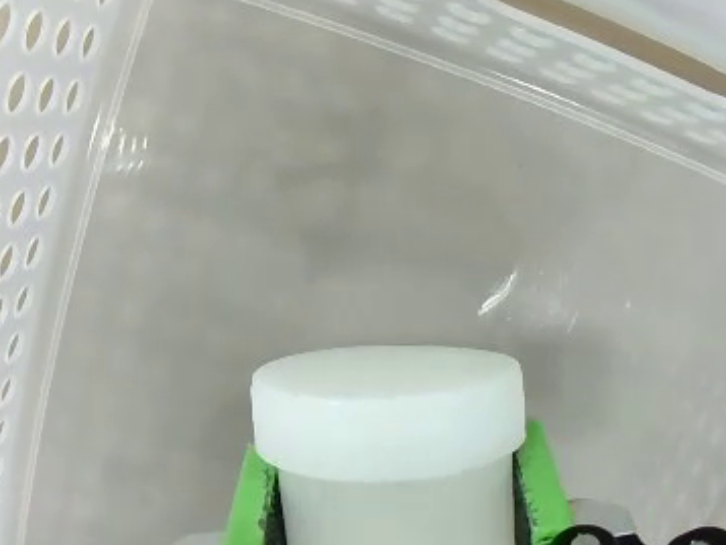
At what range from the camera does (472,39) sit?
0.147 metres

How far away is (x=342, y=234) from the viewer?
168 mm

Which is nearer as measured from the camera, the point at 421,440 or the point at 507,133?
the point at 421,440

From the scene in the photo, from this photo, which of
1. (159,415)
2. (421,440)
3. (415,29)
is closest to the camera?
(421,440)

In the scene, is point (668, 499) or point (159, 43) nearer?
point (159, 43)

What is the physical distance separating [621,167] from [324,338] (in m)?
0.081

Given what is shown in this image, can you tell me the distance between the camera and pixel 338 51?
0.158 metres

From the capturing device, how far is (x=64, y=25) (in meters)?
0.133

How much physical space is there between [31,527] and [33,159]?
0.358 feet

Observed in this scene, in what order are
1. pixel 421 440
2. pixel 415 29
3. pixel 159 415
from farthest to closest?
pixel 159 415 → pixel 415 29 → pixel 421 440

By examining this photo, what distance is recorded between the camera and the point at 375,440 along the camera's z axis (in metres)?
0.119

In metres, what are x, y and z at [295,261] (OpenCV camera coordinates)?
(-0.016, -0.003, 0.169)

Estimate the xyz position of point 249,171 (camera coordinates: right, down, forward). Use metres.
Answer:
(-0.026, -0.023, 0.164)

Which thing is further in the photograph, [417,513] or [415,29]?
[415,29]

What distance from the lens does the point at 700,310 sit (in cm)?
17.1

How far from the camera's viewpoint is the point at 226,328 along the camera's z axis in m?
0.173

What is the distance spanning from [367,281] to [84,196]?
70 millimetres

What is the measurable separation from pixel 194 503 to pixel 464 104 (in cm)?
12.2

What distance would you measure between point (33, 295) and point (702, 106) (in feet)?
0.501

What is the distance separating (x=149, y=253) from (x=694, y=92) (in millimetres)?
123

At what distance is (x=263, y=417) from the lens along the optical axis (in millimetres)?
132

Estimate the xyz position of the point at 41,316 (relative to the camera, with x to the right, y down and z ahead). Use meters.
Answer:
(-0.080, 0.010, 0.170)

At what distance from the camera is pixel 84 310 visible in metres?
0.172
